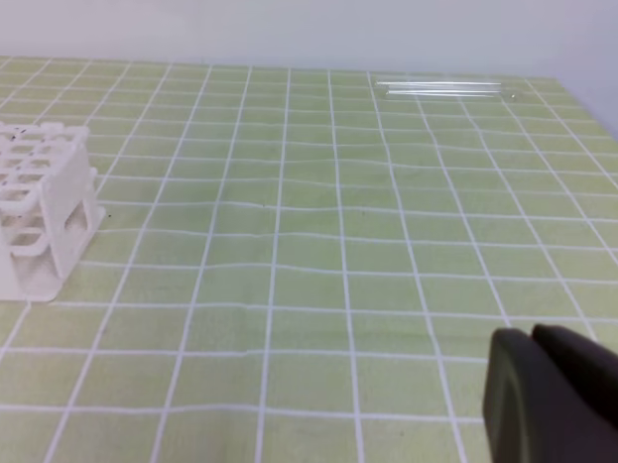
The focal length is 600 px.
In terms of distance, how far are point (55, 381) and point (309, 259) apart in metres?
0.172

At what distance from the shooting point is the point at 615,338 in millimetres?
349

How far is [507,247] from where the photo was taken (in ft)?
1.393

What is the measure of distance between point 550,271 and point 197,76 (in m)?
0.455

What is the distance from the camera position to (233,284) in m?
0.375

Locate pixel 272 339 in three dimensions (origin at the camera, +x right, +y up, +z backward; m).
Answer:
(-0.020, -0.060, -0.334)

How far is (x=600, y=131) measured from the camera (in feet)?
1.990

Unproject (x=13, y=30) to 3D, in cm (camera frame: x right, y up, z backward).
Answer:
(-35.1, 23.9, -72.2)

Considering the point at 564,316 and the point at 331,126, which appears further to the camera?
the point at 331,126

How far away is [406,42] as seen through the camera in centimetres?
72.3

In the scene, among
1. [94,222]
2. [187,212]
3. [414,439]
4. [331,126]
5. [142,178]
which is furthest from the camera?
[331,126]

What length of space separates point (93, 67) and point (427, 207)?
0.447 metres

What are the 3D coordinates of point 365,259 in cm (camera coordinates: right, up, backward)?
(3.8, -1.9, -40.5)

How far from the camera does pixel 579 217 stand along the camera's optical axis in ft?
1.524

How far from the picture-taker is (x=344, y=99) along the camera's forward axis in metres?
0.651

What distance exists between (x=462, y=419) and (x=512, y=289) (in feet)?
0.391

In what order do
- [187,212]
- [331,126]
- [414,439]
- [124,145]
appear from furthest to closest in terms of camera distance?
1. [331,126]
2. [124,145]
3. [187,212]
4. [414,439]

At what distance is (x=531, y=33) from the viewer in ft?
2.346

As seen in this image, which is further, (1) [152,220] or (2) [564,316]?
(1) [152,220]

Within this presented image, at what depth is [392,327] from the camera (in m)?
0.348

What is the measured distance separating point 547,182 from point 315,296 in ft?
0.830

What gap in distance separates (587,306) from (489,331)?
0.071 meters

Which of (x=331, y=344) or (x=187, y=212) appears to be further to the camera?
(x=187, y=212)
